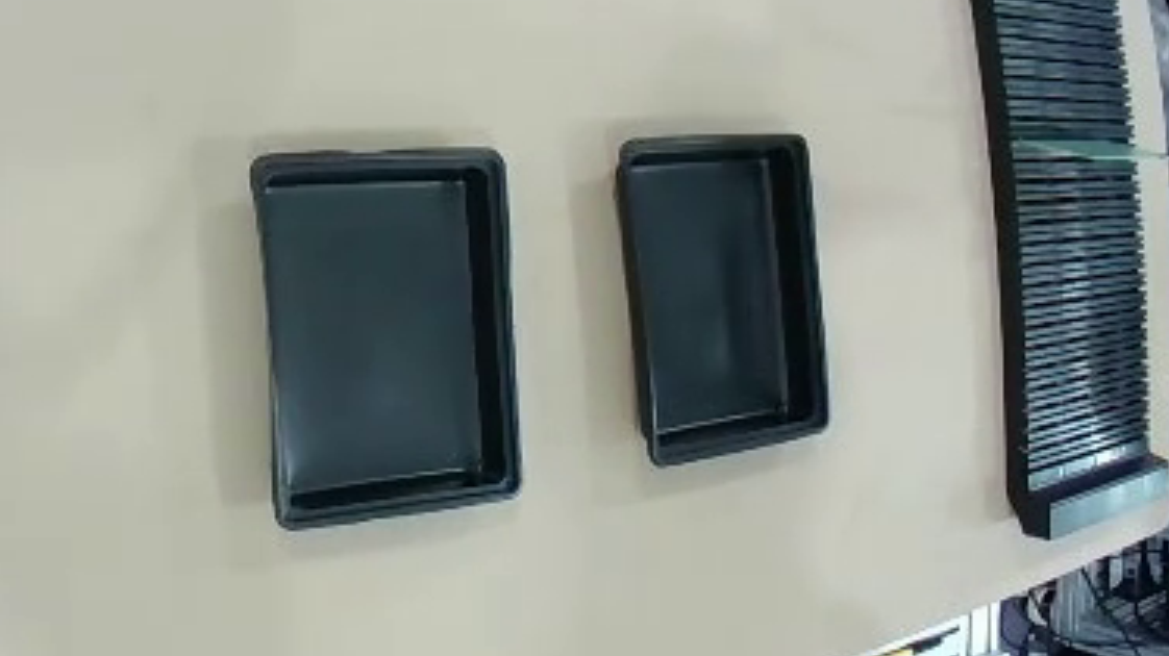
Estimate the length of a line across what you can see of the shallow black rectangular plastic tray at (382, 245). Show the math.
True span: about 18.8 cm
Opposite edges: (376, 154), (401, 509)
Apparent span = sqrt((401 - 376)^2 + (509 - 154)^2) = 356 px
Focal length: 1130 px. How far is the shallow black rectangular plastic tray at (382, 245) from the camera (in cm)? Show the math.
Distance from the camera = focal length * true span / apparent span = 1130 * 18.8 / 356 = 59.7 cm
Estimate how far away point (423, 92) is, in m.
0.599
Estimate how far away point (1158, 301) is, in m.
0.853
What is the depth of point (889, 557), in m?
0.764
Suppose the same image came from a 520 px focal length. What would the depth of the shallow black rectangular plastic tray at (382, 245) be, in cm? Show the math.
Distance from the camera = focal length * true span / apparent span = 520 * 18.8 / 356 = 27.5 cm
